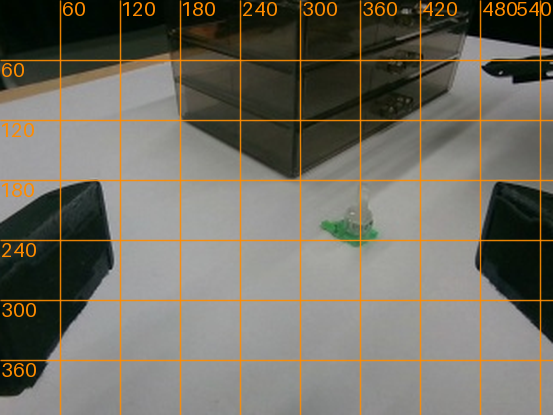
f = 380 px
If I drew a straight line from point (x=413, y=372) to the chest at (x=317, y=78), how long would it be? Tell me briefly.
approx 0.165m
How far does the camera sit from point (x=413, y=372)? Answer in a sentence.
It's 0.147m away.
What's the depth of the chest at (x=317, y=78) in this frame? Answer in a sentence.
The depth is 0.225m.
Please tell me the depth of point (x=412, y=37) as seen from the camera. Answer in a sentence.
The depth is 0.285m.
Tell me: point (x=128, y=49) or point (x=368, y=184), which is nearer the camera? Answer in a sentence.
It's point (x=368, y=184).
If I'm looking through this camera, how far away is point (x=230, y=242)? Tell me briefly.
0.203m, roughly.
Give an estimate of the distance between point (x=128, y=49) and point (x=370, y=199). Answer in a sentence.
I get 1.750m.
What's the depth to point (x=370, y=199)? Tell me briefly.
Roughly 0.238m from the viewpoint.
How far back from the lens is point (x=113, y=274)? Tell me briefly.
0.184m from the camera.
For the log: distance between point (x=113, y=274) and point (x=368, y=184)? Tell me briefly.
Around 0.163m, point to point.
